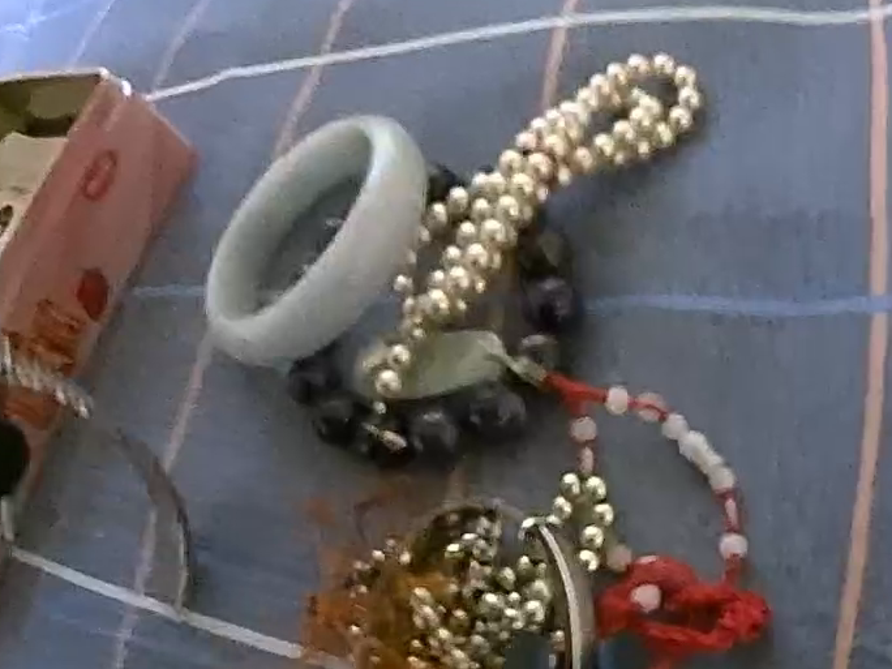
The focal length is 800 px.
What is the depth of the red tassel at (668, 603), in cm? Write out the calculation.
True size ~ 2.4 cm
Edge pixels: (629, 570), (723, 650)
Apparent size = sqrt((723 - 629)**2 + (650 - 570)**2) = 123 px
Distance from the camera = focal length * true size / apparent size = 800 * 2.4 / 123 = 15.6 cm
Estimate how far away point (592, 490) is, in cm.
16.2
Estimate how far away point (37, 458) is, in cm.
22.0
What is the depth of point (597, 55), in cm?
20.3
